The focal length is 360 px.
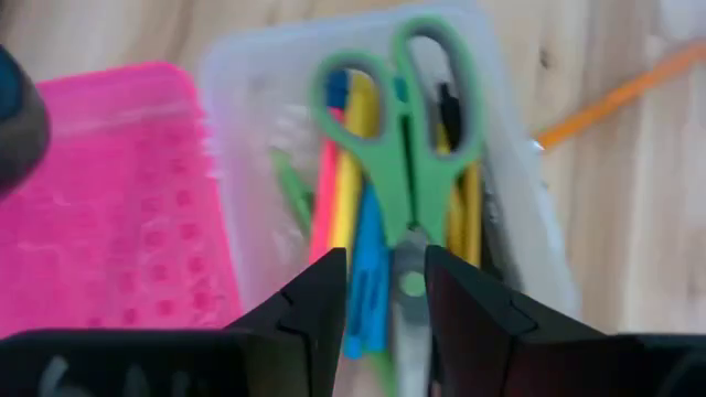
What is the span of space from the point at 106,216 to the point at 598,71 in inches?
10.91

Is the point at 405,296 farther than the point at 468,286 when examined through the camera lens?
Yes

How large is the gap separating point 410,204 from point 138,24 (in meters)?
0.179

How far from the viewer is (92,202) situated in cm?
17.7

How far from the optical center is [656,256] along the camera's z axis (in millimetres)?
189

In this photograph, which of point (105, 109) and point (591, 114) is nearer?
point (105, 109)

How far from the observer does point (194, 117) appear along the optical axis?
0.186m

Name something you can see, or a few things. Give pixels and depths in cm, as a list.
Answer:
- hot pink lid [122,199]: 17.8 cm

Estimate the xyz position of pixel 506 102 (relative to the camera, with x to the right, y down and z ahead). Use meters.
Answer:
(0.084, -0.056, 0.198)

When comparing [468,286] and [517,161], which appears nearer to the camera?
[468,286]

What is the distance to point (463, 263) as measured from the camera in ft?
0.299

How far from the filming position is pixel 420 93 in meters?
0.158

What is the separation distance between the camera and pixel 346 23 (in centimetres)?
20.0

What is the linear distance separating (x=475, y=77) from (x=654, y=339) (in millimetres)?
146

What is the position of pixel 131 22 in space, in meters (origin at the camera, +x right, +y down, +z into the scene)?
(-0.124, -0.100, 0.196)

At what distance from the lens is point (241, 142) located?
18.6cm

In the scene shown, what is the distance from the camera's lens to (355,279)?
0.156m
